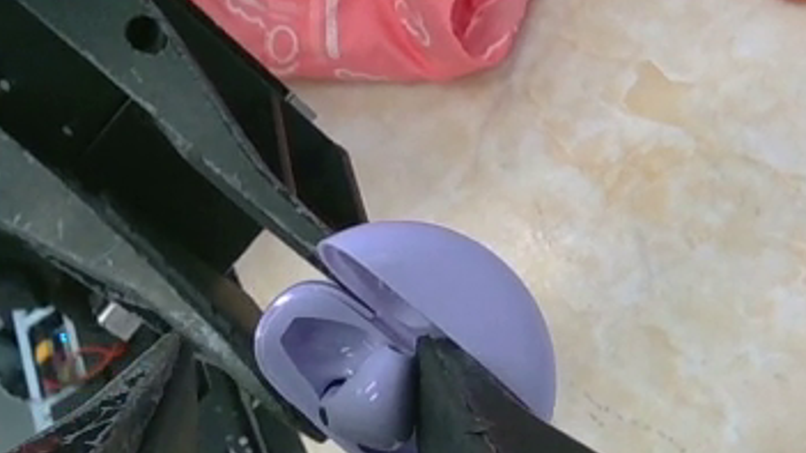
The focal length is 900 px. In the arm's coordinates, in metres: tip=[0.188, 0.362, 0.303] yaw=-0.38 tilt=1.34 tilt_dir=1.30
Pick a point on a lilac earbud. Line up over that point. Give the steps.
Lilac earbud: at (336, 343)
Where the gripper would land: (323, 361)
Error right in the image ≈ 0.002 m
Error up in the image ≈ 0.003 m
Image right, in the arm's axes = (cos(yaw), sin(yaw)) = (cos(-0.38), sin(-0.38)) = (0.929, -0.371)
Image up, in the arm's axes = (-sin(yaw), cos(yaw)) = (0.371, 0.929)
Move = error right × image right + error up × image up = 0.002 × (0.929, -0.371) + 0.003 × (0.371, 0.929) = (0.003, 0.002) m
Goal = tip + move = (0.188, 0.362) + (0.003, 0.002) = (0.191, 0.364) m
Length of the move = √(0.003² + 0.002²) = 0.004 m
Already lined up (within 0.02 m)? 0.004 < 0.02, so yes
